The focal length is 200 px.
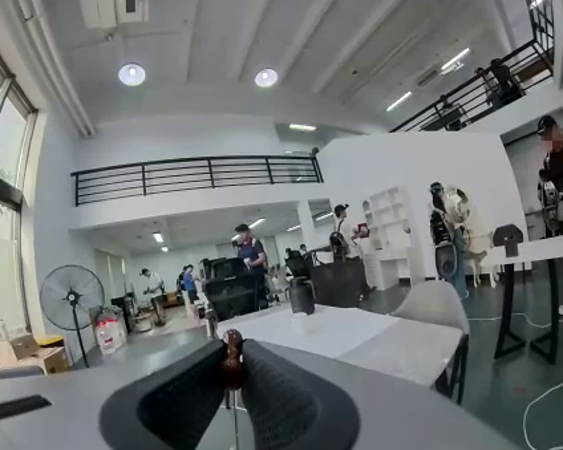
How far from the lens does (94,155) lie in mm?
3205

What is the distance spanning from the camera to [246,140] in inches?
200.21

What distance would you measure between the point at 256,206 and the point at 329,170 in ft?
7.07

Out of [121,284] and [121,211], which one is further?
[121,284]

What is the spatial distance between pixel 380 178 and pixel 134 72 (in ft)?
17.40

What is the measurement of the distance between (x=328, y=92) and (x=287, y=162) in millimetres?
3542

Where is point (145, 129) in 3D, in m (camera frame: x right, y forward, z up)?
(-3.106, 3.882, 2.395)

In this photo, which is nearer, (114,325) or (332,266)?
(332,266)

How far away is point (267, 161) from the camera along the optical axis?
514.8cm

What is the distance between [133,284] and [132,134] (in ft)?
15.07

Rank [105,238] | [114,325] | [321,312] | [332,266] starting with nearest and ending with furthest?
[321,312] → [332,266] → [114,325] → [105,238]

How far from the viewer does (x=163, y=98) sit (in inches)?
165.37

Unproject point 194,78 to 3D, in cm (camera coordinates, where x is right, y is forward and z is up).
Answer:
(-216.9, 458.4, 410.8)

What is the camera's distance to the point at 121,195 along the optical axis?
3357 millimetres

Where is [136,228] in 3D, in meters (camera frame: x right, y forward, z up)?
(-3.658, 4.244, -0.034)

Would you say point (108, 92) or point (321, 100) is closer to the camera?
point (108, 92)

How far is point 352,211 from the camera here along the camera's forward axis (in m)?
4.76

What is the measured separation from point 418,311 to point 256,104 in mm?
6150

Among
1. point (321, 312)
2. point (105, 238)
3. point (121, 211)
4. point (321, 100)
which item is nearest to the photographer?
point (321, 312)

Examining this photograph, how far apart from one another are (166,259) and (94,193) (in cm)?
342.7

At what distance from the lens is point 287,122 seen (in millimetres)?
5944

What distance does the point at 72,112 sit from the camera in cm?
255.6

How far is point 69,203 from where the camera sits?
8.654 ft
